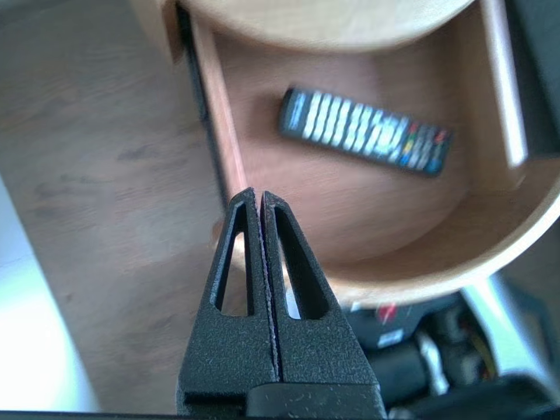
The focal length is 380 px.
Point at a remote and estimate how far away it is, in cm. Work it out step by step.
Position in the image: (364, 130)
Edges: (282, 107), (447, 154)
Size in the image = sqrt((447 - 282)^2 + (154 - 107)^2) = 172 px
True size: about 18.3 cm
Depth = focal length * true size / size in the image = 380 * 18.3 / 172 = 40.4 cm
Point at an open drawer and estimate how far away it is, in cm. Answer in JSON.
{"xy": [465, 257], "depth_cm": 33.6}
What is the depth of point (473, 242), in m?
0.35
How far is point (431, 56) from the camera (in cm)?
40.1
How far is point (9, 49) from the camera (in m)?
0.86
